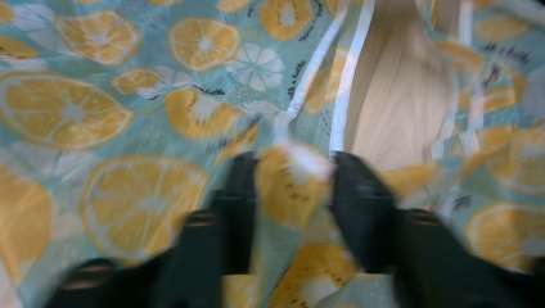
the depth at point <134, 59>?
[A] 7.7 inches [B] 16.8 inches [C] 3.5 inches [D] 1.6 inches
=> [A] 7.7 inches
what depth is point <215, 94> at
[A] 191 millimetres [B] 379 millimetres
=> [A] 191 millimetres
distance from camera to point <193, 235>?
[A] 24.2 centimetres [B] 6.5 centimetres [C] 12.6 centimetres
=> [B] 6.5 centimetres
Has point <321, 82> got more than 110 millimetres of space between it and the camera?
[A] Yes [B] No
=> [A] Yes
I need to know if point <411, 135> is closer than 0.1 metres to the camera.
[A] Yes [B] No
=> [B] No
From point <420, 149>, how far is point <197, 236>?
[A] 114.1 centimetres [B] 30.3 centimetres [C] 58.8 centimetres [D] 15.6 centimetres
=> [D] 15.6 centimetres
